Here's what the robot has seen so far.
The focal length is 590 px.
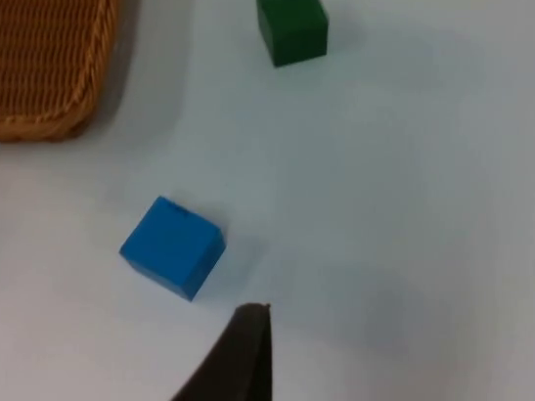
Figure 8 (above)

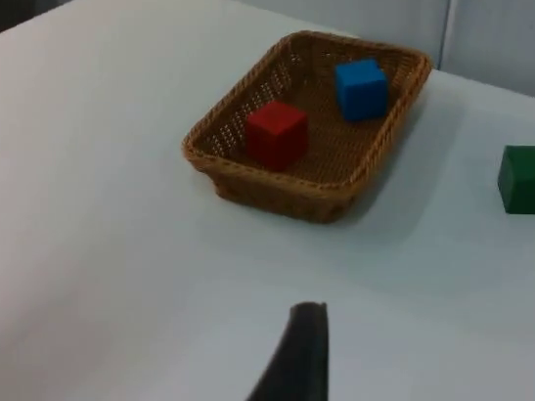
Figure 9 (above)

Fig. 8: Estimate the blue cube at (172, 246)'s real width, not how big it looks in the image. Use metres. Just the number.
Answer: 0.061
